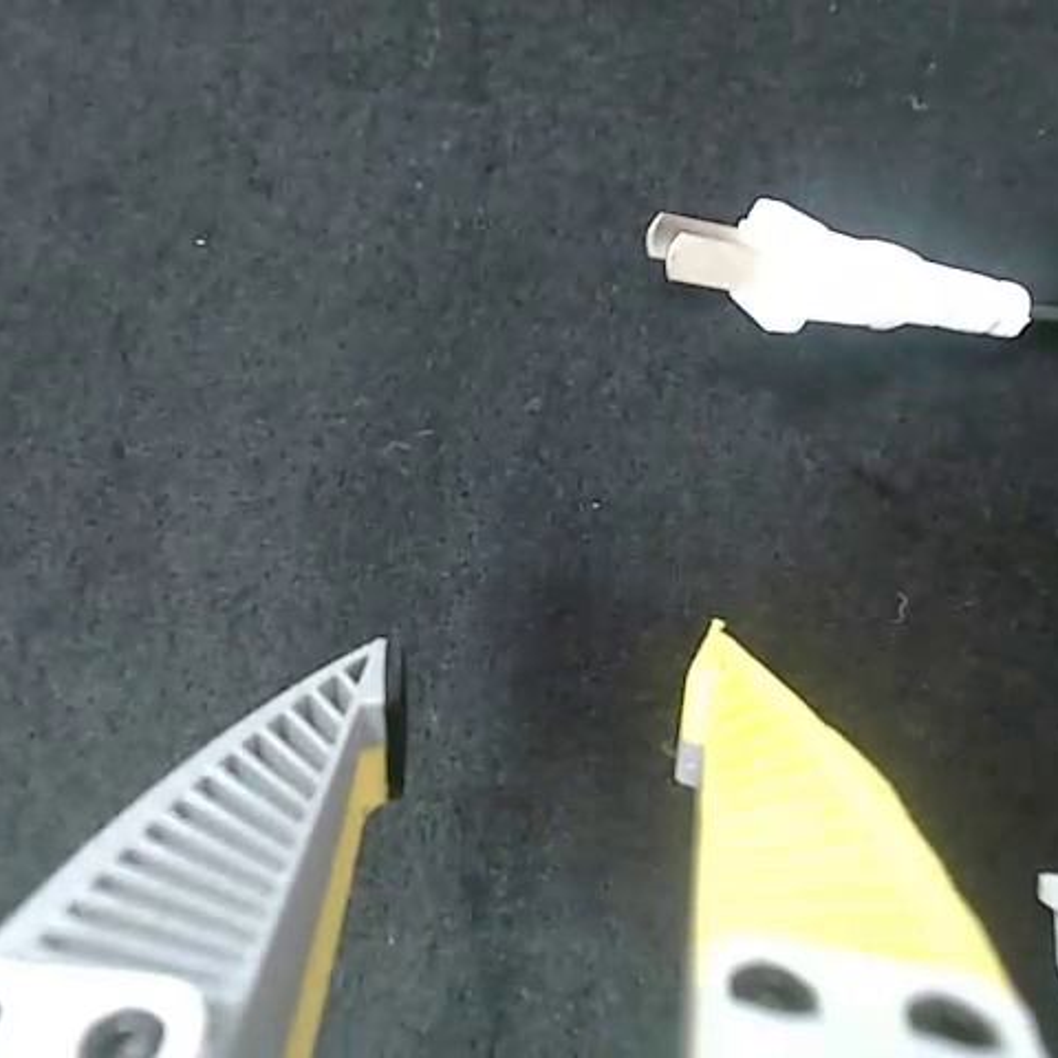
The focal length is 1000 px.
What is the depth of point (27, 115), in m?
0.161
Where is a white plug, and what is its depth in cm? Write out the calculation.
Position in the image: (796, 274)
Opposite edges: (652, 224), (967, 332)
Size in pixels = sqrt((967 - 652)^2 + (332 - 224)^2) = 333 px
Physical size ≈ 4.8 cm
Distance from the camera = focal length * physical size / size in pixels = 1000 * 4.8 / 333 = 14.4 cm
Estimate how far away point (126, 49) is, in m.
0.160
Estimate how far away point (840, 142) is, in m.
0.151
